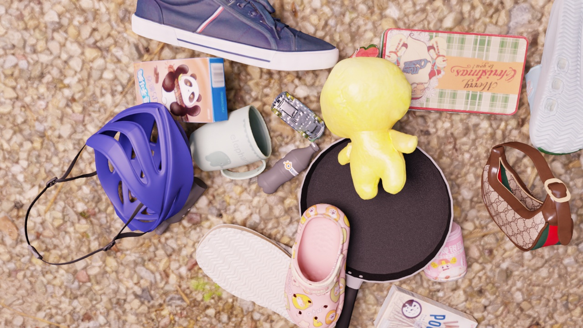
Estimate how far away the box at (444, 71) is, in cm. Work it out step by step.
Edges: (379, 55), (525, 63)
Real span ≈ 21.3 cm
Span in the image = √((525 - 379)² + (63 - 55)²) = 146 px
Focal length ≈ 420 px
Depth = focal length · real span / span in the image = 420 · 21.3 / 146 = 61.3 cm
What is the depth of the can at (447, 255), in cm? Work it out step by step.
Edges: (460, 226), (428, 278)
Real span ≈ 9.6 cm
Span in the image = √((460 - 428)² + (278 - 226)²) = 61 px
Depth = focal length · real span / span in the image = 420 · 9.6 / 61 = 66.1 cm
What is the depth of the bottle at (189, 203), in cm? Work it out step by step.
Edges: (201, 179), (160, 234)
Real span ≈ 11.1 cm
Span in the image = √((201 - 160)² + (234 - 179)²) = 69 px
Depth = focal length · real span / span in the image = 420 · 11.1 / 69 = 67.6 cm
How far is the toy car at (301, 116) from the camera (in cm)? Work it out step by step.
Edges: (275, 97), (322, 134)
Real span ≈ 9.1 cm
Span in the image = √((322 - 275)² + (134 - 97)²) = 60 px
Depth = focal length · real span / span in the image = 420 · 9.1 / 60 = 63.7 cm
